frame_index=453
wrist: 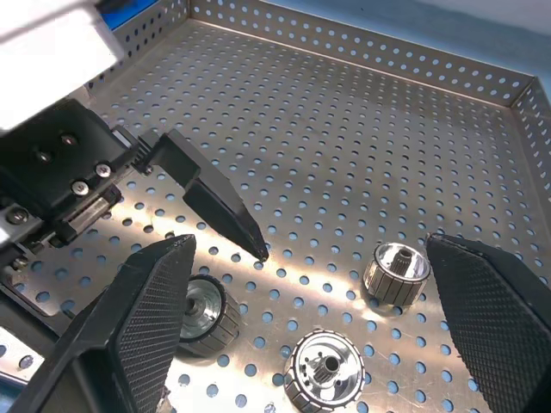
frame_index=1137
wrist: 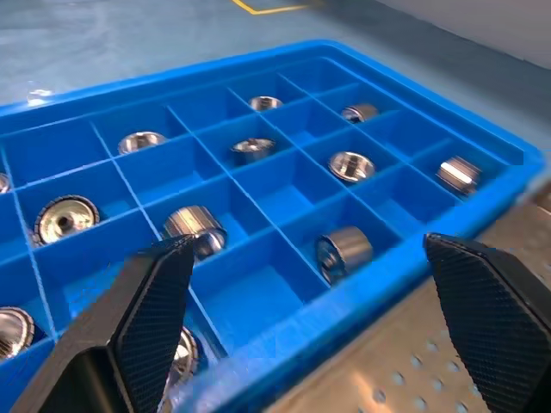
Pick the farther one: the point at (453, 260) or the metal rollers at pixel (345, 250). the metal rollers at pixel (345, 250)
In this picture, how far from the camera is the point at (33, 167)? 23.7 cm
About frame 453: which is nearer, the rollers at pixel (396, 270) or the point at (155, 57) the rollers at pixel (396, 270)
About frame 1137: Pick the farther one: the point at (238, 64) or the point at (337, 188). the point at (238, 64)
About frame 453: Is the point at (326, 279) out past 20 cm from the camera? yep
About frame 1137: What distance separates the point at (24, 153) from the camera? 22.9 cm
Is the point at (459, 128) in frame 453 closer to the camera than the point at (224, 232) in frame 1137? nope
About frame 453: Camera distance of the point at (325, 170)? 31.5 cm
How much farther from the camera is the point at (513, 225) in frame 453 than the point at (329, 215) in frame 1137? 9.0 cm
